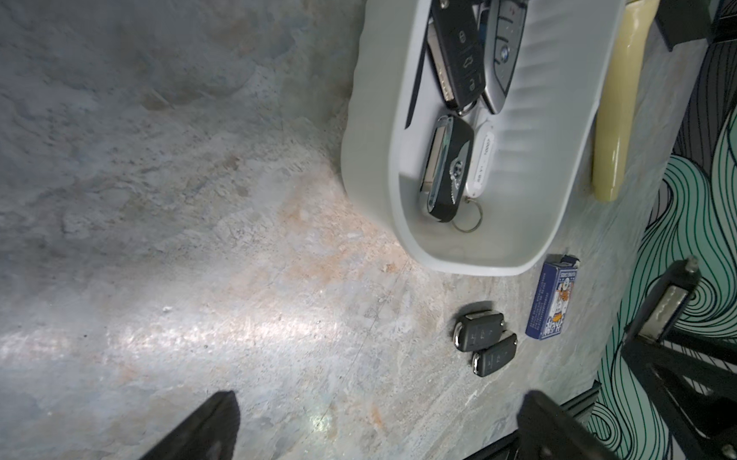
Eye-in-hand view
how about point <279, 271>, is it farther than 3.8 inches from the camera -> Yes
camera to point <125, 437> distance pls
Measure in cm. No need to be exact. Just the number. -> 14
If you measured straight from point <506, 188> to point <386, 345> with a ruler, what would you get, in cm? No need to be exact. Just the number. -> 15
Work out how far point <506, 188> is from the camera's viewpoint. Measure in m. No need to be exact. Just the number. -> 0.22
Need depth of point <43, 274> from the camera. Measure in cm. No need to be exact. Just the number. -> 11
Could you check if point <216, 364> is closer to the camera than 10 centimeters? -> No
